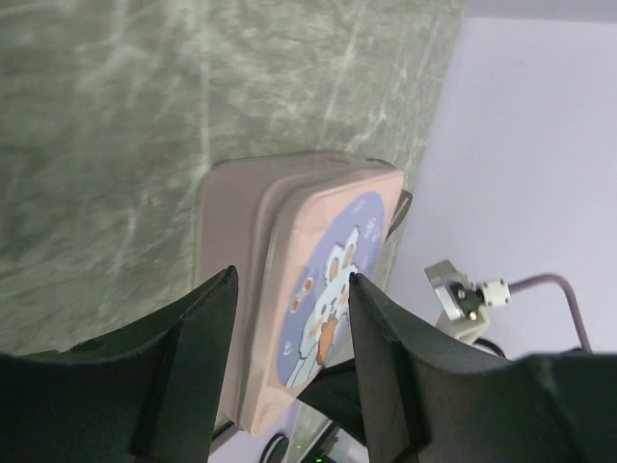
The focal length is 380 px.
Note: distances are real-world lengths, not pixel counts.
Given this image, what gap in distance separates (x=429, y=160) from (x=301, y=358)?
0.555 metres

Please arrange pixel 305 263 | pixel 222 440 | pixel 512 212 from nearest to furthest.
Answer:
pixel 305 263
pixel 222 440
pixel 512 212

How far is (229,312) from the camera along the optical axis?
135mm

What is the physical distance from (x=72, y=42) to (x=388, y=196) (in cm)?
24.3

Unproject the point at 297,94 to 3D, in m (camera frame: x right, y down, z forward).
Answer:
(-0.007, -0.103, 0.277)

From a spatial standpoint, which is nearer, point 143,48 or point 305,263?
point 143,48

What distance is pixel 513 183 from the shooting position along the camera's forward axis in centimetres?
65.4

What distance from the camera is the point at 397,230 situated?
2.177ft

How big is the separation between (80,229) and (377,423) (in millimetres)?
148

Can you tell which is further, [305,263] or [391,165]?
[391,165]

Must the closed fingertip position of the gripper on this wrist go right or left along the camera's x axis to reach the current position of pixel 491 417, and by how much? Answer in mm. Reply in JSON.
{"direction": "right", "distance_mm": 27}

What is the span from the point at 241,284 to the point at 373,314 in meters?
0.131

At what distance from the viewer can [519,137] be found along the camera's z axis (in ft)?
2.089

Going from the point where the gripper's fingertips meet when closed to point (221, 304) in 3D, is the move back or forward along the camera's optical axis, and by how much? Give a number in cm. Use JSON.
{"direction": "back", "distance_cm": 2.6}

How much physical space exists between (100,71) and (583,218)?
2.316 ft

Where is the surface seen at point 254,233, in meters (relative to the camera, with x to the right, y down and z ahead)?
(-0.028, 0.000, 0.202)

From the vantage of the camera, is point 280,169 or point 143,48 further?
point 280,169

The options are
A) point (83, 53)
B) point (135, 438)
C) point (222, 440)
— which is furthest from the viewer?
point (222, 440)

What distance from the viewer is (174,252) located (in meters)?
0.220

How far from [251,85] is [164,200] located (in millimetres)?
90

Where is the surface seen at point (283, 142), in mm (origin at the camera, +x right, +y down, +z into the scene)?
(-17, -68, 282)

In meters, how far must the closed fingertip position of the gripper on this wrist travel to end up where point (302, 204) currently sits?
0.055

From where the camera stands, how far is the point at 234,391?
0.784 ft

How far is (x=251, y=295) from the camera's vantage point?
214 millimetres

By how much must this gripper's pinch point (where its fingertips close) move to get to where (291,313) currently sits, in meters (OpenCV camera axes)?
(-0.004, 0.031, 0.080)

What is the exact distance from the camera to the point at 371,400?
100 millimetres

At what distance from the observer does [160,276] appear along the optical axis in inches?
8.53
